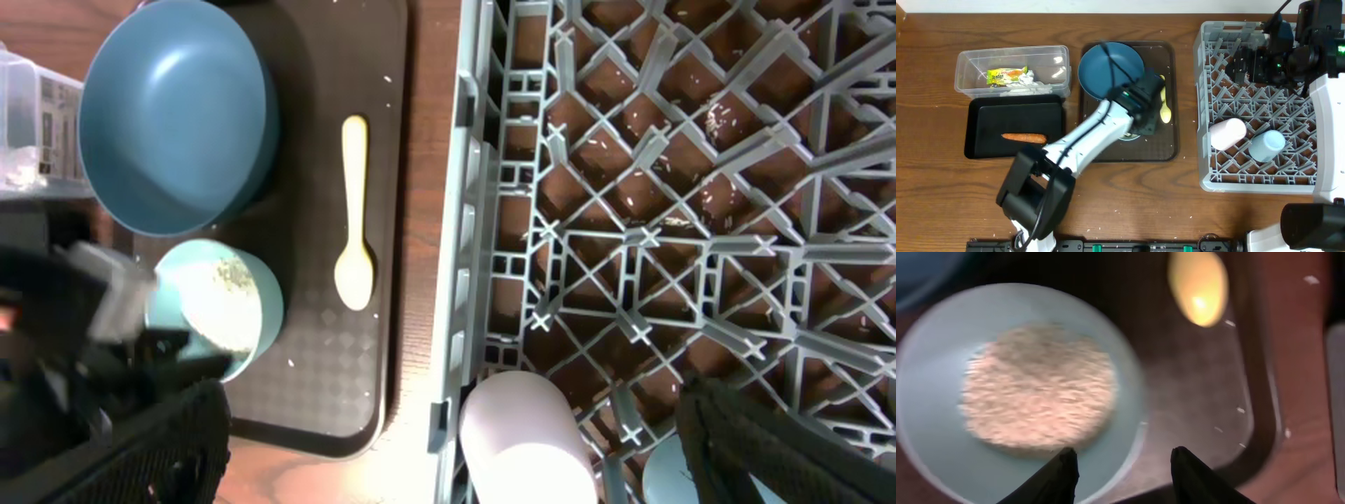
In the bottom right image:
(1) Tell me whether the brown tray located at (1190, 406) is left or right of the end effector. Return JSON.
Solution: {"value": "right"}
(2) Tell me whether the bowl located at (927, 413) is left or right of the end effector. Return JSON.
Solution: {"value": "left"}
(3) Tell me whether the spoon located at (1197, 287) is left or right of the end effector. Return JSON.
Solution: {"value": "right"}
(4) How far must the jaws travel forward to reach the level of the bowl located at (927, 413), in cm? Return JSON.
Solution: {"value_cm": 2.7}
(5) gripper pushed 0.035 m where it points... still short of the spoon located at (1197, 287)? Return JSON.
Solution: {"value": true}
